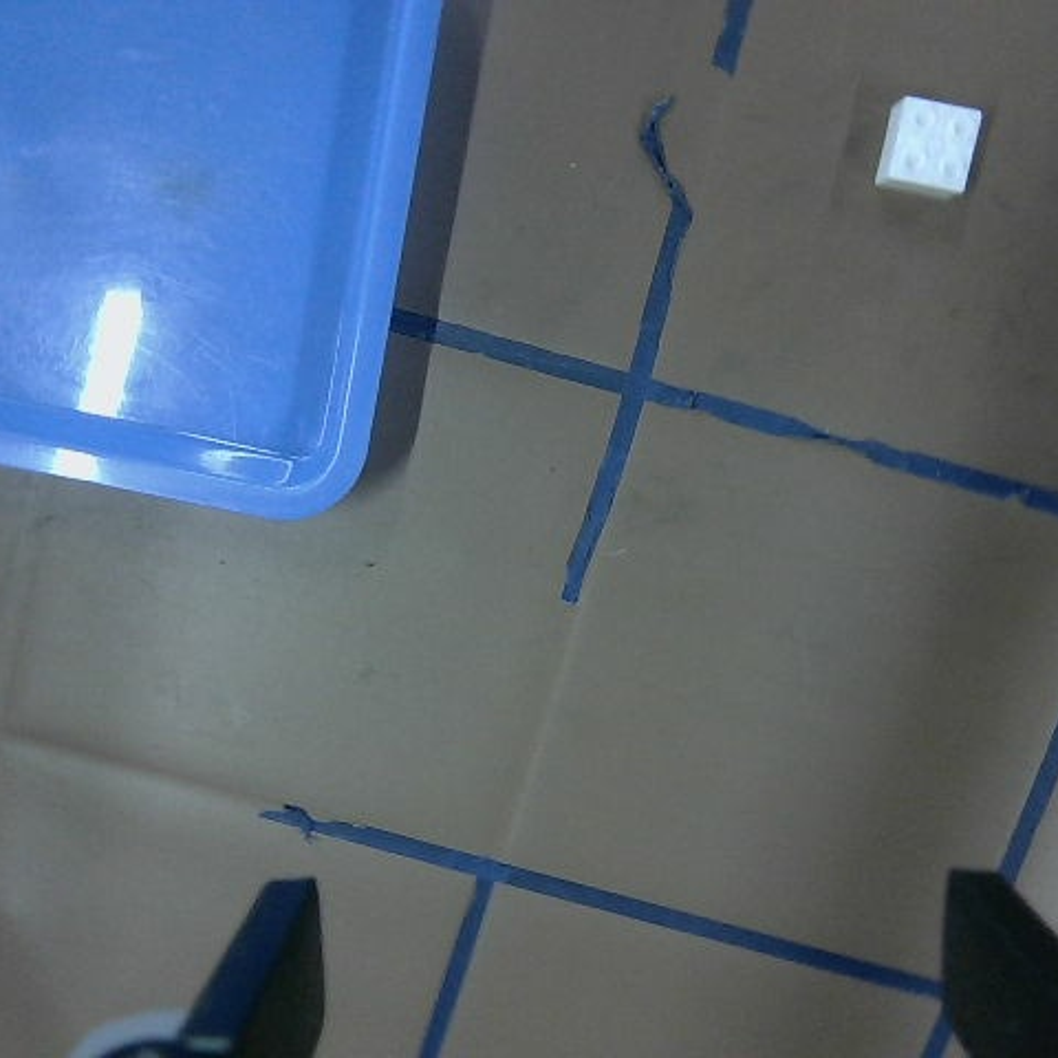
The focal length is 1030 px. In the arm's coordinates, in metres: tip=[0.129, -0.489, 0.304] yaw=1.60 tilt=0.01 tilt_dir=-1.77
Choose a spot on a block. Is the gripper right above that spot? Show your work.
Block: at (931, 137)
Spot straight below the gripper: (585, 583)
Gap right in the image: about 0.139 m
Gap up in the image: about 0.183 m
Image right, in the arm's axes = (cos(yaw), sin(yaw)) = (cos(1.60), sin(1.60)) = (-0.029, 1.000)
Image up, in the arm's axes = (-sin(yaw), cos(yaw)) = (-1.000, -0.029)
Move = gap right * image right + gap up * image up = 0.139 * (-0.029, 1.000) + 0.183 * (-1.000, -0.029) = (-0.187, 0.134) m
Target = tip + move = (0.129, -0.489) + (-0.187, 0.134) = (-0.058, -0.355) m
Length of the move = sqrt((-0.187)^2 + 0.134^2) = 0.230 m
Lined up (within 0.02 m)? 0.230 >= 0.02, so no
